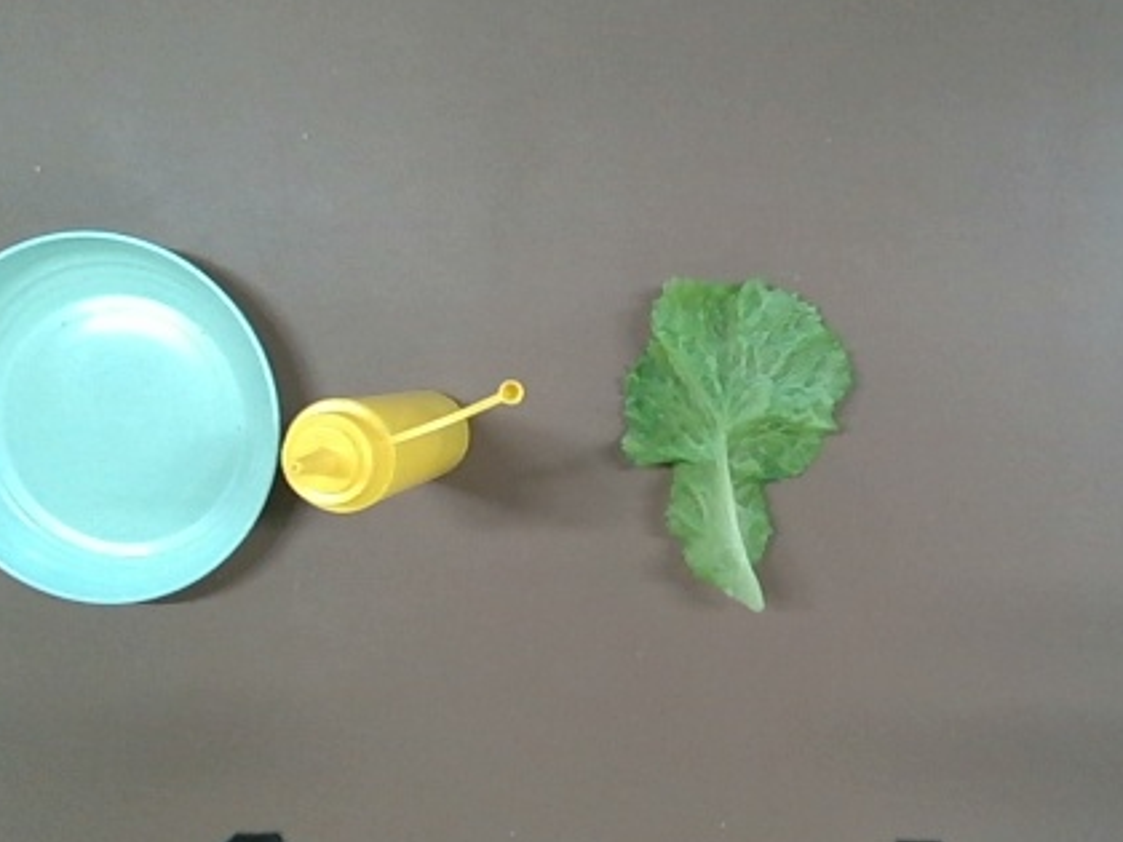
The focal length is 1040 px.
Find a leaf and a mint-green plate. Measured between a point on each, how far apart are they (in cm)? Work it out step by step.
Leaf: pixel (741, 378), depth: about 53.8 cm
Mint-green plate: pixel (100, 404), depth: about 56.5 cm
Offset across the image: about 35.0 cm
Depth offset = 56.5 - 53.8 = 2.7 cm
Total distance = sqrt(offset across the image^2 + depth offset^2) = sqrt(35.0^2 + 2.7^2) = 35.1 cm
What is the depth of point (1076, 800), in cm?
57.9
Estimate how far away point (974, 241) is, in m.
0.544
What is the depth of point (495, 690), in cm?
58.4
